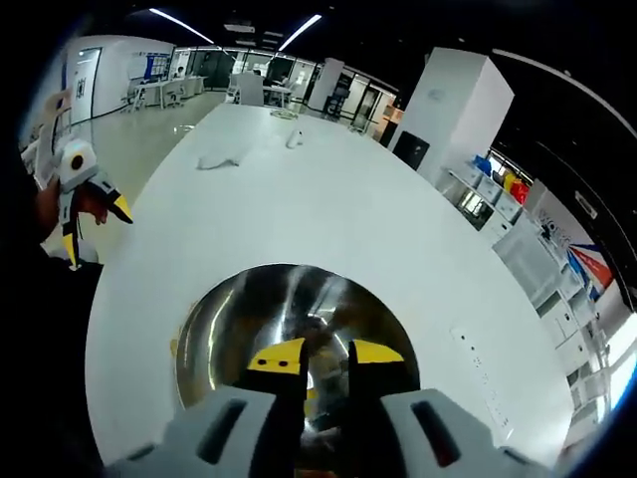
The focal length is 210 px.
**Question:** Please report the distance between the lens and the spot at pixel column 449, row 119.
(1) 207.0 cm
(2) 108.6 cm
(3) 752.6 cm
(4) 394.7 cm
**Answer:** (1) 207.0 cm

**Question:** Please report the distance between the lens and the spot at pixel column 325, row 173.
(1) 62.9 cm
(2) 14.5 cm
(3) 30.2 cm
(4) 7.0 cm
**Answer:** (1) 62.9 cm

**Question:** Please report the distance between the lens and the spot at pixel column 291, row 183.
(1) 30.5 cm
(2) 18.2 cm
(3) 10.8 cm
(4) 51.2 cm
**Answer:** (4) 51.2 cm

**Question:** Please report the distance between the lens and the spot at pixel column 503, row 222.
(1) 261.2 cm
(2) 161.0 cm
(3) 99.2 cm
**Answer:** (2) 161.0 cm

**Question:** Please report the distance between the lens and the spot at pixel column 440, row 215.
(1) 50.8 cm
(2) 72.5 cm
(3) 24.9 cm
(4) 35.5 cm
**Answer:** (2) 72.5 cm

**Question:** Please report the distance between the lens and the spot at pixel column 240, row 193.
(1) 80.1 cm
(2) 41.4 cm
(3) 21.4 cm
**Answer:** (2) 41.4 cm

